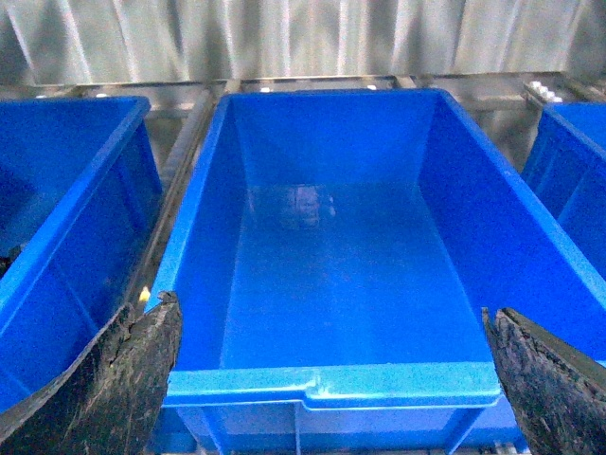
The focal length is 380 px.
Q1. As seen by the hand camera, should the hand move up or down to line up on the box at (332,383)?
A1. Nudge it down.

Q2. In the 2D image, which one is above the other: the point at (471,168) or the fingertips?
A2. In the 2D image, the point at (471,168) is above the fingertips.

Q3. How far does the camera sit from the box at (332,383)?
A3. I'd estimate 22.4cm.

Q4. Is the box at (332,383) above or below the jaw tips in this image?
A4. The box at (332,383) appears below the jaw tips in the image.

